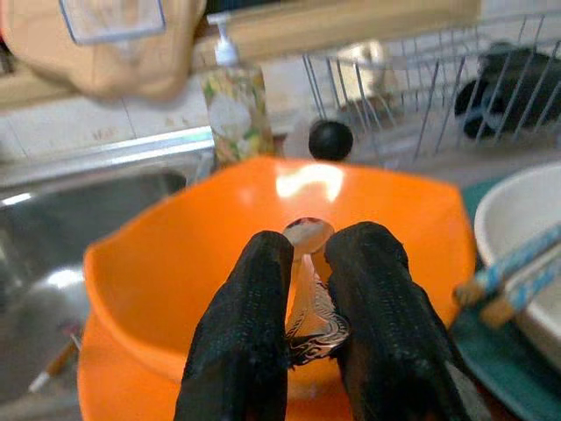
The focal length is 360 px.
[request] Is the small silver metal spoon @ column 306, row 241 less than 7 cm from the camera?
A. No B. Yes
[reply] A
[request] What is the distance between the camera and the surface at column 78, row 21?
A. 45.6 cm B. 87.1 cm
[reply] A
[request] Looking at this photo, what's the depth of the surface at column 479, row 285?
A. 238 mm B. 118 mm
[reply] B
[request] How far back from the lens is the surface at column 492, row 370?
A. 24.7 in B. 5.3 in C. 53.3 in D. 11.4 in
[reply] B
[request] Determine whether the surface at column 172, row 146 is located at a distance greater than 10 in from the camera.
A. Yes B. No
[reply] A
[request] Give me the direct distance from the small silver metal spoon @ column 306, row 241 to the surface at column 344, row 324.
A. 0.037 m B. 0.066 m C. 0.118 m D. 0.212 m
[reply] B
